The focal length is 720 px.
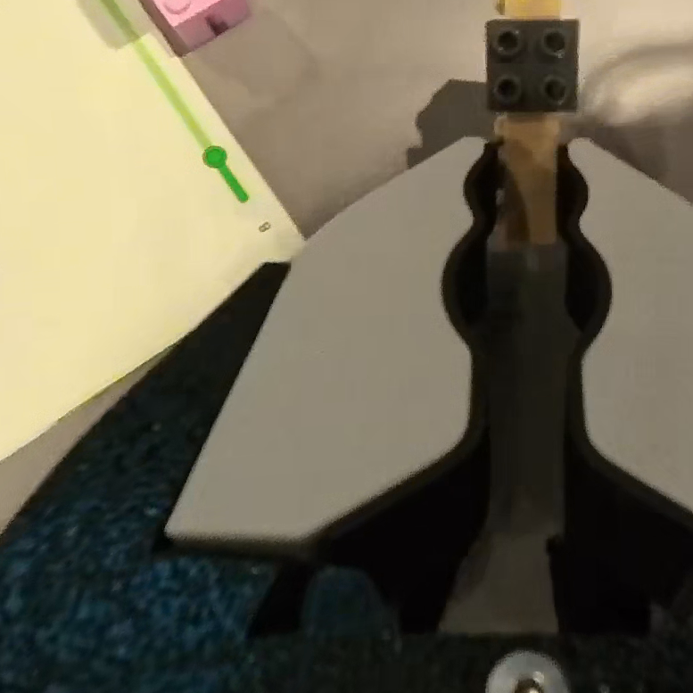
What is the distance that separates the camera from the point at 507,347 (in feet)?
0.52

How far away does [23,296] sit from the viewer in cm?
16.6

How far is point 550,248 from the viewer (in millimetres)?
157

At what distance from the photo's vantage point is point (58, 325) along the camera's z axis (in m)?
0.17

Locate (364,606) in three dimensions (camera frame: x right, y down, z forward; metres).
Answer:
(0.003, 0.020, 0.065)

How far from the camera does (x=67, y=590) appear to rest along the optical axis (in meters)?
0.07

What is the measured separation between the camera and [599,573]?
15.8cm

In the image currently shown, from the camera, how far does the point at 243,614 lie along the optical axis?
0.220 feet

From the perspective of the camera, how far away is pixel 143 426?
0.08 meters

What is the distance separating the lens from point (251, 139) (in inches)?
6.40

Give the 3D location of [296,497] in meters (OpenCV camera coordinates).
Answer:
(-0.003, 0.013, 0.074)
